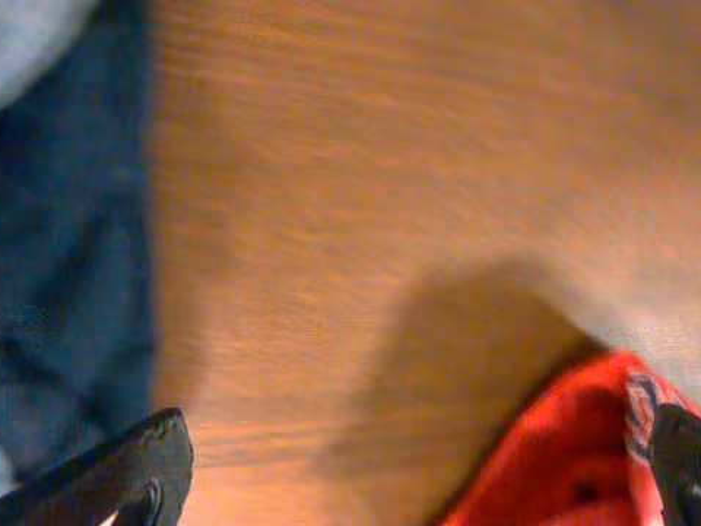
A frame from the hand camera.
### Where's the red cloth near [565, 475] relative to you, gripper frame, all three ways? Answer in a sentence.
The TCP reaches the red cloth near [565, 475] after a tool-frame translation of 7.8 centimeters to the right, 14.2 centimeters down and 10.8 centimeters forward.

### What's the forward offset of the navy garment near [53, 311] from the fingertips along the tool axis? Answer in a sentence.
Ignoring sideways offset, the navy garment near [53, 311] is ahead of the fingertips along the tool axis by 5.8 centimeters.

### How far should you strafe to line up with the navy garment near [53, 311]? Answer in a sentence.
To line the gripper up with the navy garment near [53, 311], it needs to move 11.9 centimeters to the left.

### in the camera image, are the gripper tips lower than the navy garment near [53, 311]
Yes.

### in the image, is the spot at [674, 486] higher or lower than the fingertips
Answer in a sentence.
The spot at [674, 486] is lower in the image.

